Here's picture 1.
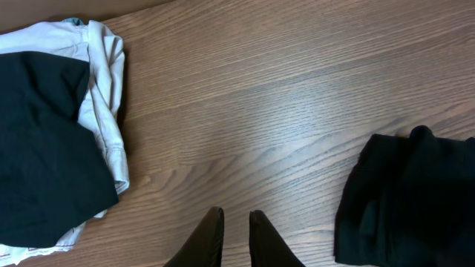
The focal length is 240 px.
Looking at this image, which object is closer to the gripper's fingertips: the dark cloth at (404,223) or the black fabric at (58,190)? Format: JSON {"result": "black fabric"}
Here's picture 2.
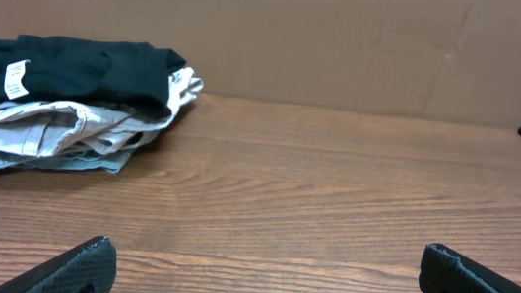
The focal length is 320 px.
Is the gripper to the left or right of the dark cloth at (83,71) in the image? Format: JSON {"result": "right"}
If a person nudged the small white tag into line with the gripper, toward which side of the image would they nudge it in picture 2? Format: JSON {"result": "right"}
